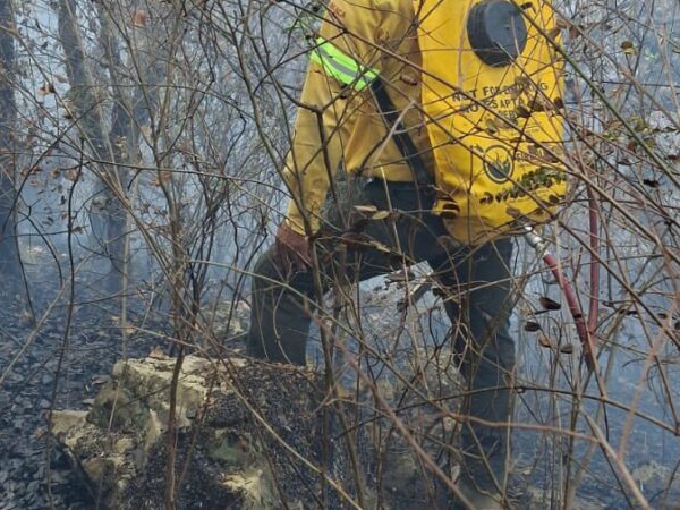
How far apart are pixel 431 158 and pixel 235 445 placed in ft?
3.67

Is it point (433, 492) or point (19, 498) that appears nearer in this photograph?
point (433, 492)

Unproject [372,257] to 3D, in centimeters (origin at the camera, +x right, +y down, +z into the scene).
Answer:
(11, 1, 295)

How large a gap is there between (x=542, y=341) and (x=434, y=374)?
7.49 ft

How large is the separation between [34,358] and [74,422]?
4.57 feet

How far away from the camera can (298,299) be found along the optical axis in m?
2.99

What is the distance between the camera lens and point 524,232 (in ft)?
6.14

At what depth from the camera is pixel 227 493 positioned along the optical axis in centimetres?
258

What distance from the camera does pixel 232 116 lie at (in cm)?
530

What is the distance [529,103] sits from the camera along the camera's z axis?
5.62 feet

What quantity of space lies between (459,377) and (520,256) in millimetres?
3019

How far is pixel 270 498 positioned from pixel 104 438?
0.67 metres

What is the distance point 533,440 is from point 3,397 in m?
3.12

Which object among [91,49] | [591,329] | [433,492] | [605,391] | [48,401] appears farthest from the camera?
[91,49]

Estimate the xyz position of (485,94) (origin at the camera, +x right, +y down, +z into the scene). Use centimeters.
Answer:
(44, -48, 255)

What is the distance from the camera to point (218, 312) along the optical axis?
5139mm

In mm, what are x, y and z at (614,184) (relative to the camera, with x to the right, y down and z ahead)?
(503, -130, 1555)

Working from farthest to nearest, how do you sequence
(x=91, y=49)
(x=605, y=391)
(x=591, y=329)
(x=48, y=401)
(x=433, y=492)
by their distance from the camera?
(x=91, y=49), (x=48, y=401), (x=433, y=492), (x=591, y=329), (x=605, y=391)

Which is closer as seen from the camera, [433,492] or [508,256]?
[433,492]

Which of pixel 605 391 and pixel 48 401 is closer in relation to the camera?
pixel 605 391

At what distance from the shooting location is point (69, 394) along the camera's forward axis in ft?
12.6

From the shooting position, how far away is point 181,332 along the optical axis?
2.19 m

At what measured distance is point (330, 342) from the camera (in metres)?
1.68
